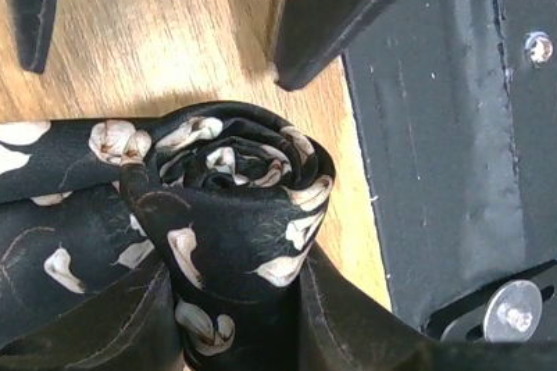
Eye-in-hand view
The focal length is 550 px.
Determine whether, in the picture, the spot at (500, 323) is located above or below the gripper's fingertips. below
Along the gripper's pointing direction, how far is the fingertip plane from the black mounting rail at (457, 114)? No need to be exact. 5 cm
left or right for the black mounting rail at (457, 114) right
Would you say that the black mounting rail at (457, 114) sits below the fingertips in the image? no
